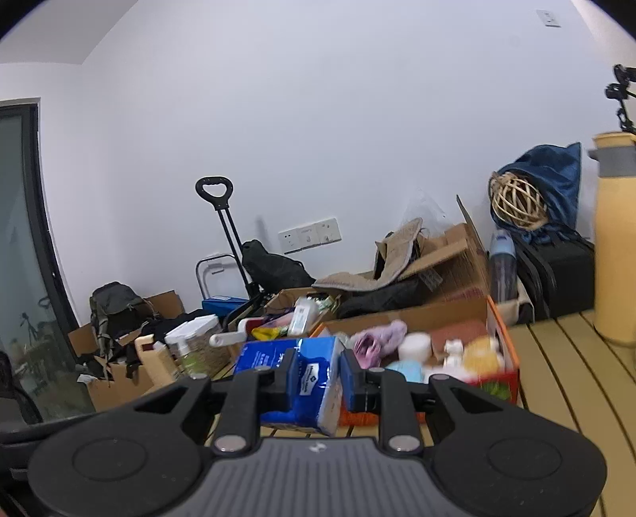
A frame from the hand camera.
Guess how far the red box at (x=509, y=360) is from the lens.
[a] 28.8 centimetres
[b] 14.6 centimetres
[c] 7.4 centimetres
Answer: a
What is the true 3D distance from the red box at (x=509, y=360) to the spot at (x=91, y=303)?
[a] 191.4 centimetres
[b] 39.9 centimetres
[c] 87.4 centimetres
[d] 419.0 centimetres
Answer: a
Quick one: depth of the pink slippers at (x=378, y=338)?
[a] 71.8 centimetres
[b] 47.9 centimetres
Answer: b
